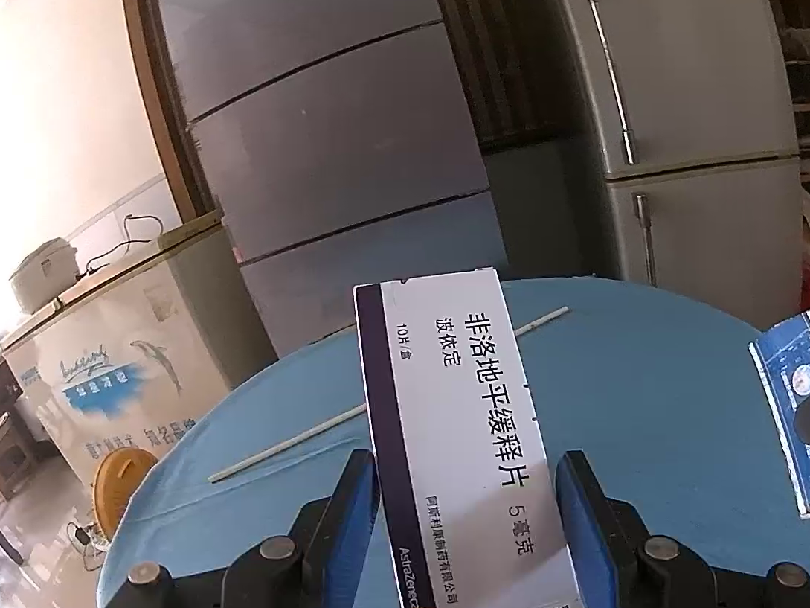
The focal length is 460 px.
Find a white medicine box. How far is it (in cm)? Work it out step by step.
Location: (464, 451)
Edge pixels: (383, 502), (548, 463)
Apparent size = √((548 - 383)² + (502 - 463)²) = 170 px
Actual size ≈ 4.5 cm
Depth = focal length × actual size / apparent size = 460 × 4.5 / 170 = 12.2 cm
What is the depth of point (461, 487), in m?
0.114
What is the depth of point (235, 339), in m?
1.192
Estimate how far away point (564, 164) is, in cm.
144.1
